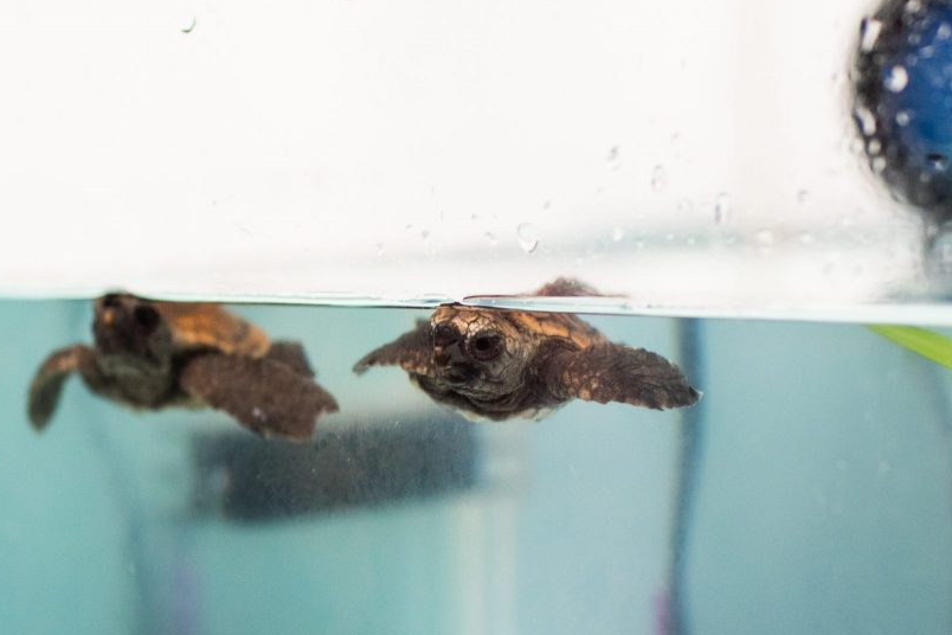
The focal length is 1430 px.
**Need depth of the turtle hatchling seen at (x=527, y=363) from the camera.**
34.1 cm

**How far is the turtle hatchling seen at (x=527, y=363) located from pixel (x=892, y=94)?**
11.8 cm

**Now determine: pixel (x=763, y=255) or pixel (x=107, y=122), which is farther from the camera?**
pixel (x=107, y=122)

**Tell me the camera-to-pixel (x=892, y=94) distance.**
25.8 cm

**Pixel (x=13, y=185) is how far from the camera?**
37.9 cm

